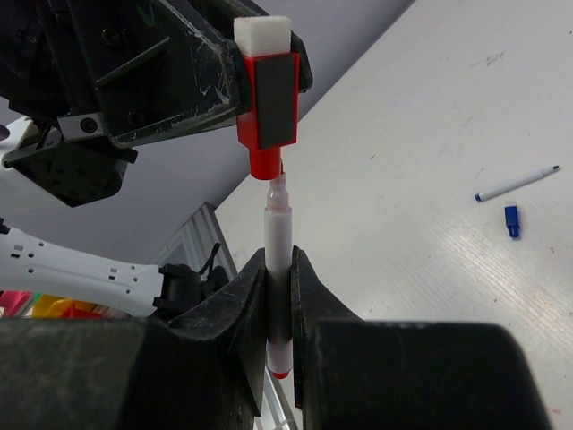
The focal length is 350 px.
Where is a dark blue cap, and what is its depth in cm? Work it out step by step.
Position in the image: (512, 214)
Edge pixels: (510, 206), (514, 237)
Apparent span = sqrt((514 - 510)^2 + (237 - 206)^2) = 31 px
Actual span ≈ 3.5 cm
Depth = focal length * actual span / apparent span = 350 * 3.5 / 31 = 39.5 cm
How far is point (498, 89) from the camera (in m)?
0.474
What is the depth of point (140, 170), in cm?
70.1
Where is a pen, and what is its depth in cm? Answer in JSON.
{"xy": [538, 175], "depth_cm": 39.4}
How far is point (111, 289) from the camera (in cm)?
44.6
